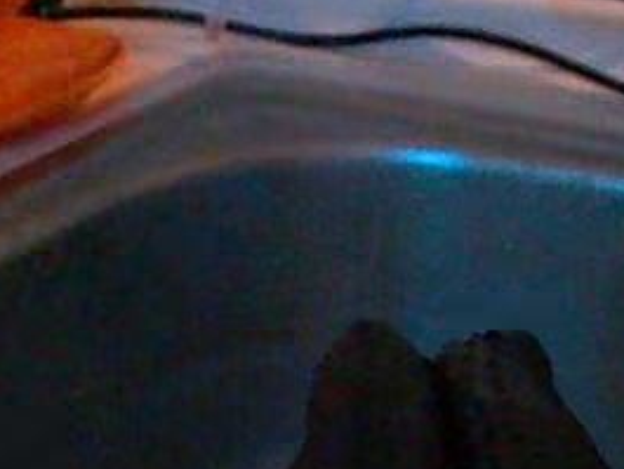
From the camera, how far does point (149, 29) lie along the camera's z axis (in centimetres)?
47.9

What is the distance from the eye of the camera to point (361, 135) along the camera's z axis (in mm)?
374

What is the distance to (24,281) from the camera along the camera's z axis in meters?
0.299

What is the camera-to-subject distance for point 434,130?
1.230 feet

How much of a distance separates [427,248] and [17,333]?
0.157 meters

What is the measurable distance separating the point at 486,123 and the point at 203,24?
0.167 m

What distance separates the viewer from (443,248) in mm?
369

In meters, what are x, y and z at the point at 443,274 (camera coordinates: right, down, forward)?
(0.052, 0.016, 0.372)

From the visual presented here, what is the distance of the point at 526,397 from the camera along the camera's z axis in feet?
0.259

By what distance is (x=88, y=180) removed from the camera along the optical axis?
337mm

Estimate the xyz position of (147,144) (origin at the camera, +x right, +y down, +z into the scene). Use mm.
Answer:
(-62, -33, 365)

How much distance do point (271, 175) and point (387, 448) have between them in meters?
0.295

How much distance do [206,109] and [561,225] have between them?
0.151m

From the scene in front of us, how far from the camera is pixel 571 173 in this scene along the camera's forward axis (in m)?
0.345

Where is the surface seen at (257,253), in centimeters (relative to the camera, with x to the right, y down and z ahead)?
(-2.1, 0.8, 36.4)

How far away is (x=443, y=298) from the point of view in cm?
37.6
